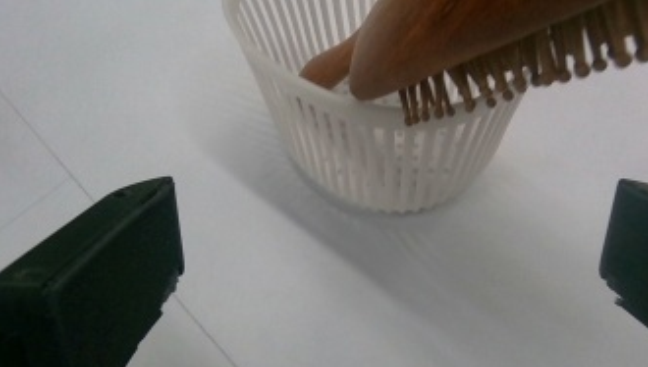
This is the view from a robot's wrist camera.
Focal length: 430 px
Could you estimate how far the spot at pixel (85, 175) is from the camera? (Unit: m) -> It's about 0.264 metres away.
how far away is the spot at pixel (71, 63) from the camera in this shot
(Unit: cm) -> I'd estimate 31.6 centimetres.
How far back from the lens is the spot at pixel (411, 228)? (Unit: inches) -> It's about 8.5 inches away.
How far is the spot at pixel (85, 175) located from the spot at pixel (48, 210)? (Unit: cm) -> approx 2.7 centimetres
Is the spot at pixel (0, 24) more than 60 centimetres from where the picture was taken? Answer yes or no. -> No.
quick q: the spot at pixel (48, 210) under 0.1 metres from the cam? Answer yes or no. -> No.
